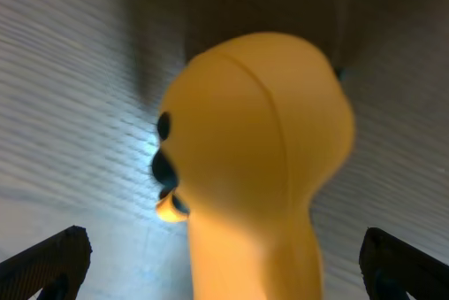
the orange toy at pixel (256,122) offset from gripper (L/R) ... right 0.010 meters
gripper-frame vertical shift to the orange toy ... up 0.043 meters
